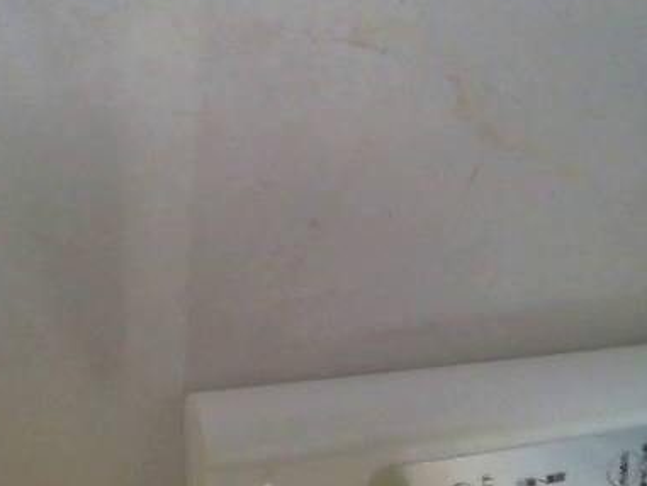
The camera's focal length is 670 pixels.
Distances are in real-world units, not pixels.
Measured point to point, the point at (313,138) and the point at (199,459) are 1.9 inches apart.
The point at (442,476) is at a depth of 3.6 inches.
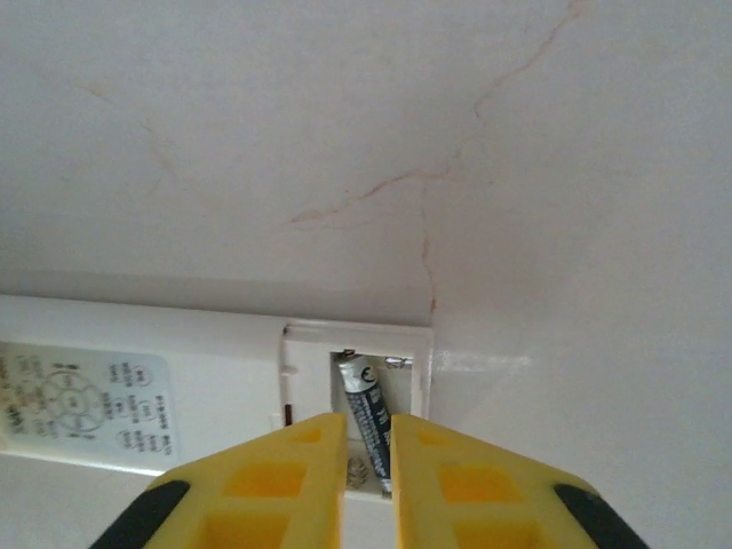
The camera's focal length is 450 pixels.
Measured point to point, the point at (509,74) and the point at (673,245) are 2.2 inches apart.
The point at (140,333) is at a depth of 4.7 inches.
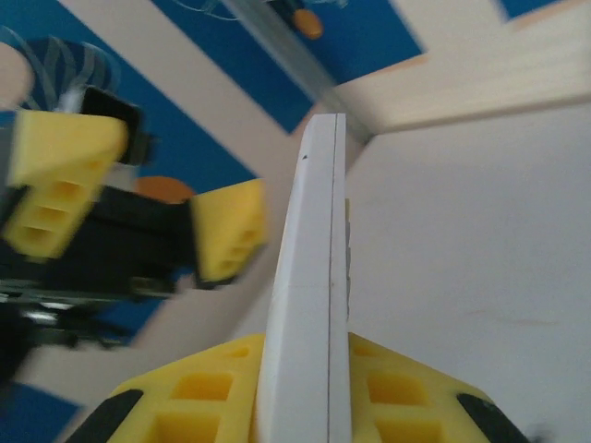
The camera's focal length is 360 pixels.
Measured point to point, the point at (477,245) and the point at (483,142) are 7.3 inches apart.
The point at (551,152) is at a depth of 16.7 inches.
